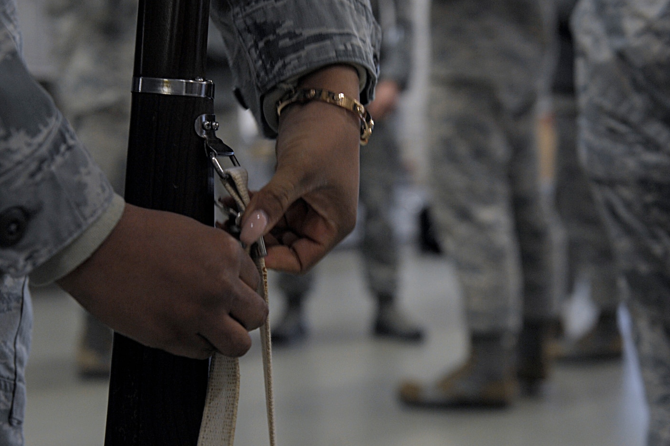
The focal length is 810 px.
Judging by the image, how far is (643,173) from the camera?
1.04 meters

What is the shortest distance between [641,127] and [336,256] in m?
3.71

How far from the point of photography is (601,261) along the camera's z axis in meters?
2.42

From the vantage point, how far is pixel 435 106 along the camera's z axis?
6.61ft

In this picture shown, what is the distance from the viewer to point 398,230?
9.31ft

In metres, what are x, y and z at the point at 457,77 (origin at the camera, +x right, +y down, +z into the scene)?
(0.29, -0.35, 1.96)

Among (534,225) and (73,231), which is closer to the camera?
(73,231)

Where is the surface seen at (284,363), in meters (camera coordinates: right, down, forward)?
(-0.15, 0.41, 2.36)

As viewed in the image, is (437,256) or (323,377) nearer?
(323,377)

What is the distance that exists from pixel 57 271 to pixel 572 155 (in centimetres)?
231

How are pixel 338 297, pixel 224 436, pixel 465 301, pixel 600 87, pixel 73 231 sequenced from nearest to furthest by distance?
pixel 73 231
pixel 224 436
pixel 600 87
pixel 465 301
pixel 338 297

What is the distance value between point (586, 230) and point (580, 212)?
0.19 ft

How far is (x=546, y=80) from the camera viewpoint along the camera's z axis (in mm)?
3952

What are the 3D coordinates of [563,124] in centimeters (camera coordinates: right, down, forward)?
(71, -31, 257)

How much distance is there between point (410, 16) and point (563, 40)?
1.64 ft

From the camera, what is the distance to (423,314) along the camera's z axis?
10.2 ft

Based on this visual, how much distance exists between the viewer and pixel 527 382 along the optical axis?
6.96ft

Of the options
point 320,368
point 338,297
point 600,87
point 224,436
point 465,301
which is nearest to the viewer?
point 224,436

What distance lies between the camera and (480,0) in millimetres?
2003

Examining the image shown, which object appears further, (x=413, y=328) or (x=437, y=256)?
(x=437, y=256)

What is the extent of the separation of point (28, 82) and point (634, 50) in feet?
2.79

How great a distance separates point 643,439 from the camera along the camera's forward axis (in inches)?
69.8

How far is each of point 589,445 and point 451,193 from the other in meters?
0.64
